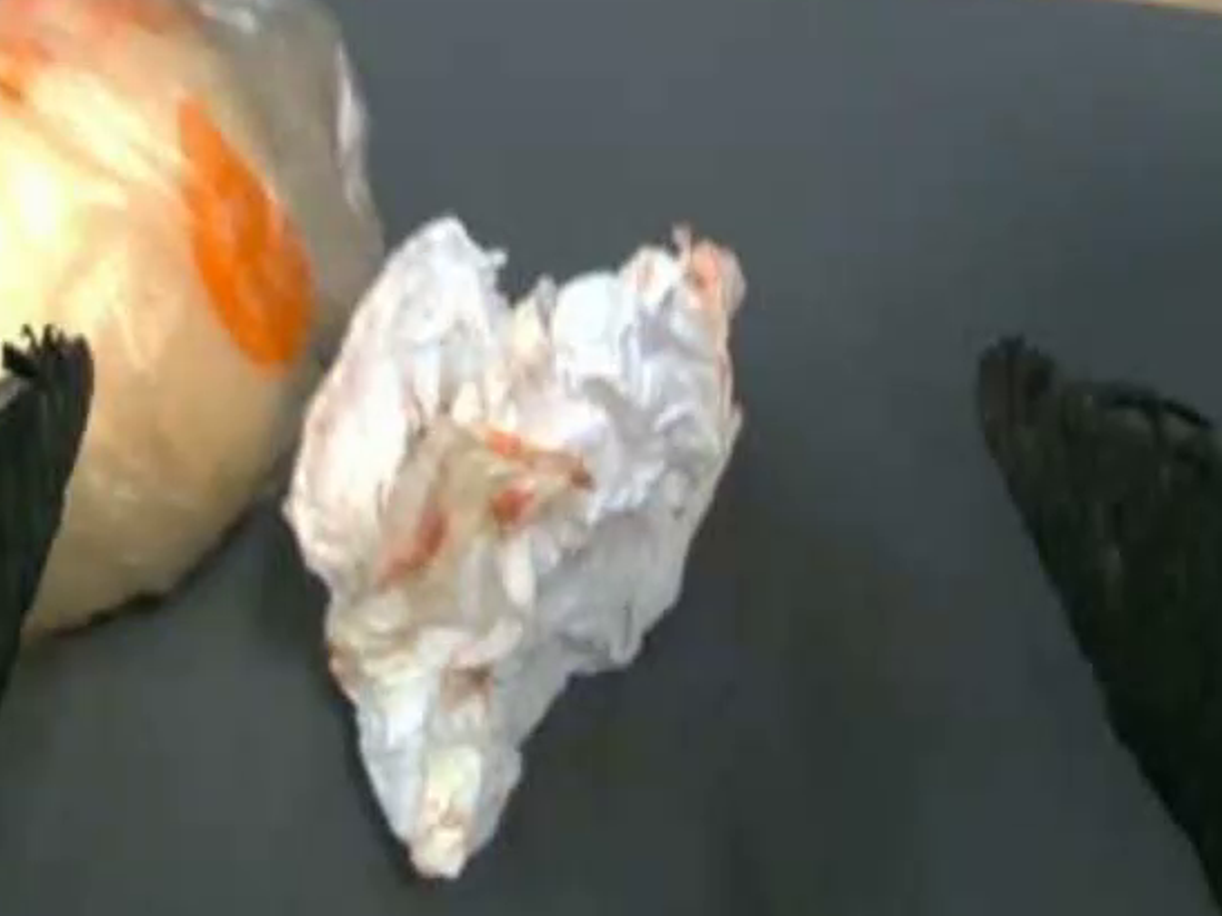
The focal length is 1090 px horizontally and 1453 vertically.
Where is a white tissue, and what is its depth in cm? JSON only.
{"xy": [503, 481], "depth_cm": 12.9}
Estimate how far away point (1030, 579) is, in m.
0.181
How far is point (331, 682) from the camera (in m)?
0.168
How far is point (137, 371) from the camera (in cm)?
14.6
